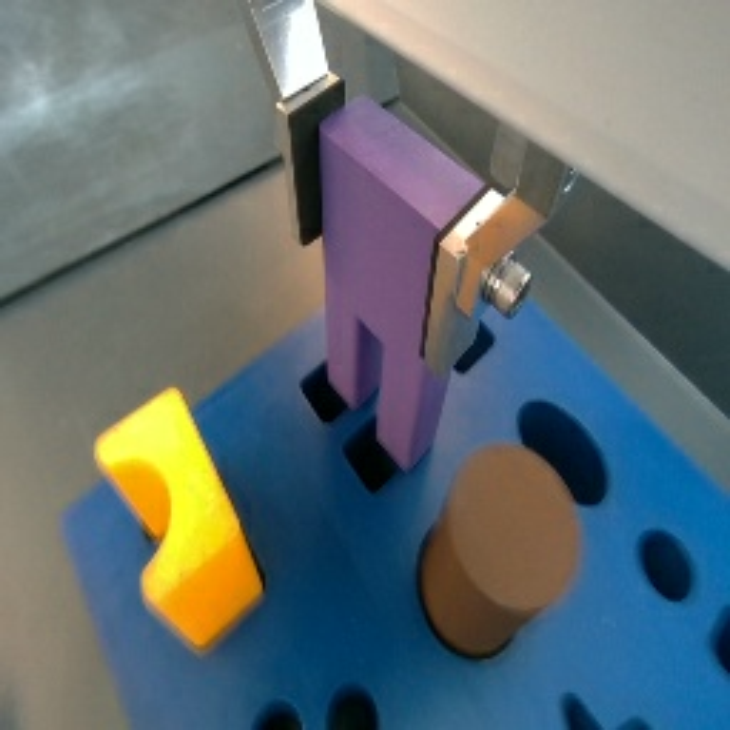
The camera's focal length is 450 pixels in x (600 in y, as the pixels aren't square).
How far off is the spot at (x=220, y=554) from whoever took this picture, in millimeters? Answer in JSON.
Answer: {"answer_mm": 131}
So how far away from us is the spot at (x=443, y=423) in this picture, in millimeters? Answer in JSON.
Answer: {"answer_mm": 207}
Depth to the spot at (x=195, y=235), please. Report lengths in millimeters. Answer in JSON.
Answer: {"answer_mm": 325}
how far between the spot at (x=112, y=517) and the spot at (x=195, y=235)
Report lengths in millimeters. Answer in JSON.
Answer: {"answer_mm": 186}
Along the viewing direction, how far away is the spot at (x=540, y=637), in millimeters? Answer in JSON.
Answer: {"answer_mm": 168}
